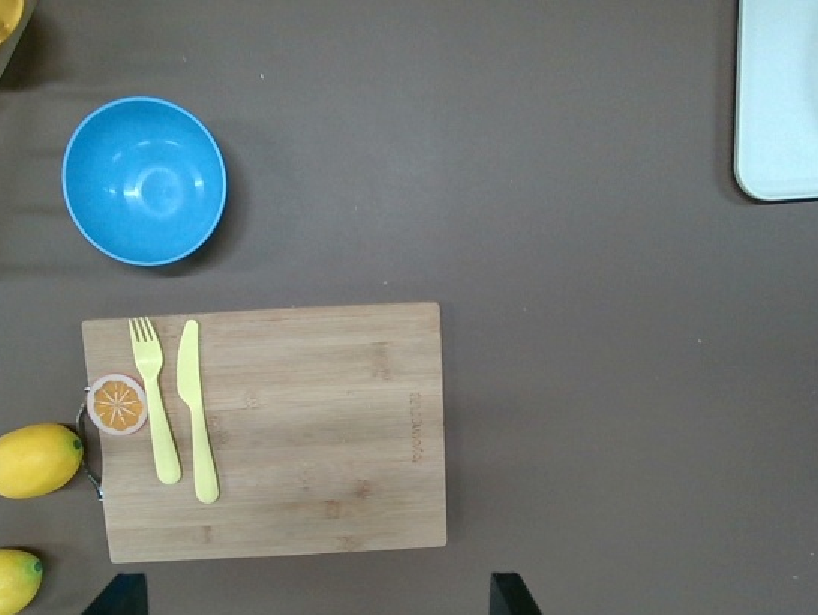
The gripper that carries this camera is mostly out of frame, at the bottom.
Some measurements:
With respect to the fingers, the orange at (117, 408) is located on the left.
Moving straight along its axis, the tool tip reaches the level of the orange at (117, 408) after 37.6 centimetres.
